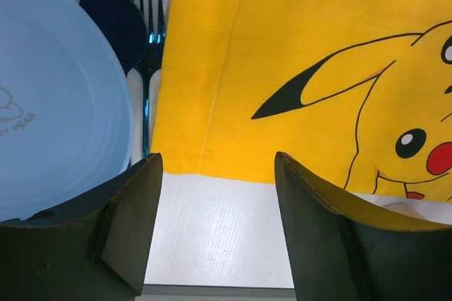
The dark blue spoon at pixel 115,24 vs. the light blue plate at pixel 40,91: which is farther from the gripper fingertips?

The light blue plate

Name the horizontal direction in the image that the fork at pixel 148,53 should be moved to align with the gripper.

Right

